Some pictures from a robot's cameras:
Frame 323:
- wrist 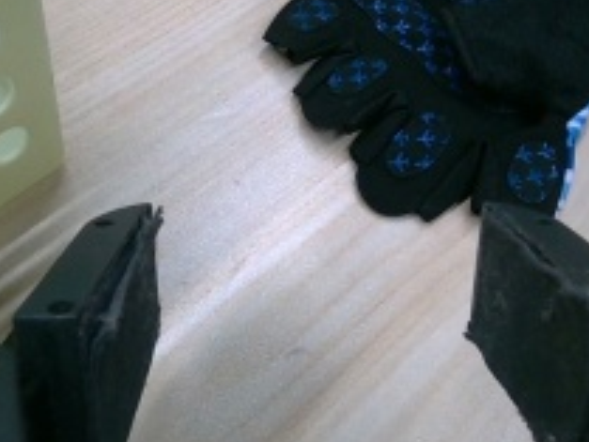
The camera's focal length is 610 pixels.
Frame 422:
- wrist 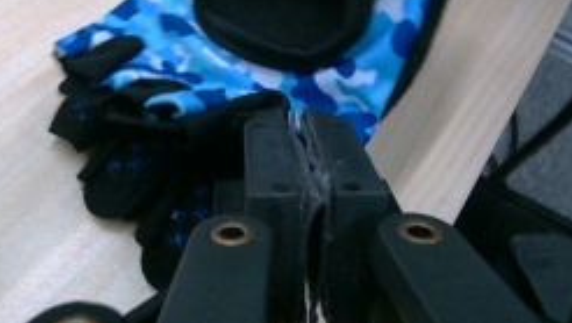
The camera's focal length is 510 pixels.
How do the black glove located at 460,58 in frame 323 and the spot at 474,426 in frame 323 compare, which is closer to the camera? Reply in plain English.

Should be the spot at 474,426 in frame 323.

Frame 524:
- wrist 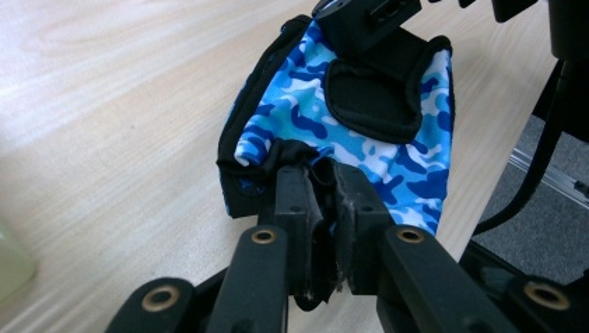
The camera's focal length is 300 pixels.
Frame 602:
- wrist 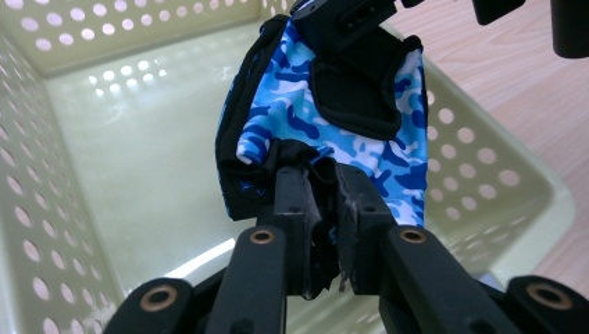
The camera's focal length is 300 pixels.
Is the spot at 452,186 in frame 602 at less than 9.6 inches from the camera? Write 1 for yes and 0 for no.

1

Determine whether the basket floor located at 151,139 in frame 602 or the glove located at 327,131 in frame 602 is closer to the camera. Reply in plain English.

The glove, I think.

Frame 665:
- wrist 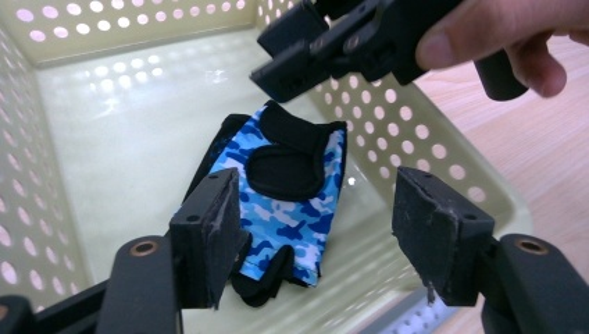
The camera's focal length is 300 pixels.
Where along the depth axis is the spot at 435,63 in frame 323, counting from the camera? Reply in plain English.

About 6.8 inches from the camera.

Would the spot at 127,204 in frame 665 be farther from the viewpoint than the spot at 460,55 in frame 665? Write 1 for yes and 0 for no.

1

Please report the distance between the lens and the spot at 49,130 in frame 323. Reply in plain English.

About 5.0 inches from the camera.

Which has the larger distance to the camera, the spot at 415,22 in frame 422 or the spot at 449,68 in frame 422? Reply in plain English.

The spot at 449,68 in frame 422 is deeper.

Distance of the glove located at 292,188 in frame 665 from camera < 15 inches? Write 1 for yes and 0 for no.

1

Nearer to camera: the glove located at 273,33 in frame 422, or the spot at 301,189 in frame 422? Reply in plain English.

The spot at 301,189 in frame 422 is nearer.

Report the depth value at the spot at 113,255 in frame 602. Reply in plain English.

I'd estimate 6.8 inches.

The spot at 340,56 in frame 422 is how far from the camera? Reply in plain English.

About 5.3 inches from the camera.

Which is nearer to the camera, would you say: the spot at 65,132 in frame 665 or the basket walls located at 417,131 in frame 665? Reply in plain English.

The basket walls located at 417,131 in frame 665 is closer to the camera.

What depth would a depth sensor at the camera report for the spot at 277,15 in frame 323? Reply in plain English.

That's 6.8 inches.

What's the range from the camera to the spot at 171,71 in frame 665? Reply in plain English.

Its depth is about 10.1 inches.

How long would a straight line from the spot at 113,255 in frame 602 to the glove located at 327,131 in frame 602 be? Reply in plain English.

My estimate is 5.8 inches.

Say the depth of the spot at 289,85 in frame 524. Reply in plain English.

I'd estimate 4.2 inches.

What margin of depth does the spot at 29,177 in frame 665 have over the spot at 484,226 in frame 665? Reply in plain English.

About 3.2 inches further away.

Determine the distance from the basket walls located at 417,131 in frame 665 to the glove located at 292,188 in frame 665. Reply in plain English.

It's about 3.3 inches.

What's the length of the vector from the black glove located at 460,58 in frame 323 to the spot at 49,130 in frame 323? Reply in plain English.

My estimate is 4.5 inches.

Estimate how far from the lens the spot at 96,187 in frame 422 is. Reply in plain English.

Looks like 5.5 inches.

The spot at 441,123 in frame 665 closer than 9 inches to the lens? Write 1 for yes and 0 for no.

1

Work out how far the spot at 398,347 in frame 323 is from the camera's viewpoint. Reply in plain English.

Close to 5.4 inches.

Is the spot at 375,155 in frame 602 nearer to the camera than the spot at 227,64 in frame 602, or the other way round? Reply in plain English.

The spot at 375,155 in frame 602 is the nearer one.

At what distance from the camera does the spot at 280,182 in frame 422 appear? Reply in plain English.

Depth: 3.1 inches.

